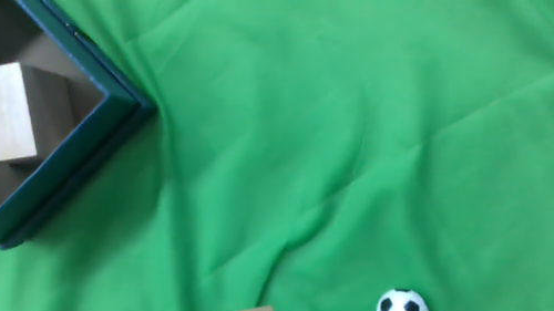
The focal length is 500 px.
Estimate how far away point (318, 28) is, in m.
0.36
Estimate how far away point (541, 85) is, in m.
0.34
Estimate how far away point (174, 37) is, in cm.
37.0
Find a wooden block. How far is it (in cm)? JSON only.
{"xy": [4, 100], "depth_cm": 32.0}
